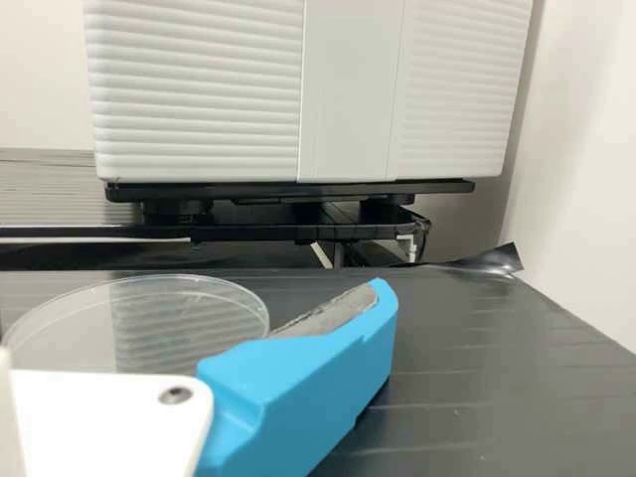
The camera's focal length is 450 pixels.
Where along the depth axis is the point at (487, 124), counting from the camera? A rough figure will do. -> 336mm
Where along the depth axis is the point at (255, 149), counting from the camera? A rough figure will do. -> 291mm
Where along the depth axis is the point at (430, 73), counting from the camera? A rough figure will do. -> 304mm
